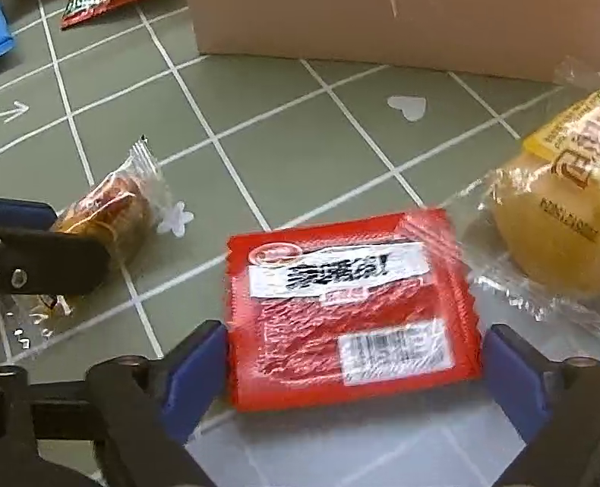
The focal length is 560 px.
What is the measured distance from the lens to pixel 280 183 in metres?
0.200

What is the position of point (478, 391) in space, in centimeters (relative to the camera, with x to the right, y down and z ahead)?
(5.0, 4.3, 15.2)

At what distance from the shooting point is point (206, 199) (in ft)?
0.653

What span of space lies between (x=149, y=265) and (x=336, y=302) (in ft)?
0.247

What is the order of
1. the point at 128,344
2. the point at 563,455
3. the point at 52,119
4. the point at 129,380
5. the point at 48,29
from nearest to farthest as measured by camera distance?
the point at 563,455 → the point at 129,380 → the point at 128,344 → the point at 52,119 → the point at 48,29

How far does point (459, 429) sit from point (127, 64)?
0.670 feet

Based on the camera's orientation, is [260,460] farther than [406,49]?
No

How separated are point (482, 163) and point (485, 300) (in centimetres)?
5.6

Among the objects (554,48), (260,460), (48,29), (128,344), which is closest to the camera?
(260,460)

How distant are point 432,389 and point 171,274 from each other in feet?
0.297

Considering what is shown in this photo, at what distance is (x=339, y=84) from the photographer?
0.223 m

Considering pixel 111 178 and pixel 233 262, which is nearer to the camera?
pixel 233 262

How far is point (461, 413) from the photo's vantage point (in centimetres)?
15.1

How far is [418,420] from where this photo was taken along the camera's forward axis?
151 millimetres

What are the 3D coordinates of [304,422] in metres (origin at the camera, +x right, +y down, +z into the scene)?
(0.001, 0.049, 0.152)

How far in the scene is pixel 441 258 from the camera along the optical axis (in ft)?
0.497

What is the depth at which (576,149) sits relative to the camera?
0.145 meters

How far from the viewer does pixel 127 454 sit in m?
0.068

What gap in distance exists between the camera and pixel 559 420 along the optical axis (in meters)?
0.073

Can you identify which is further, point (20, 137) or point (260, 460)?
point (20, 137)

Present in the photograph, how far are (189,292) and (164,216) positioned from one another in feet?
0.105

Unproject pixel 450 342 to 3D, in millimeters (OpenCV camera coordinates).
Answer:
(37, 25, 135)

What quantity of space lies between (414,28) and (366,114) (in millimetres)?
40
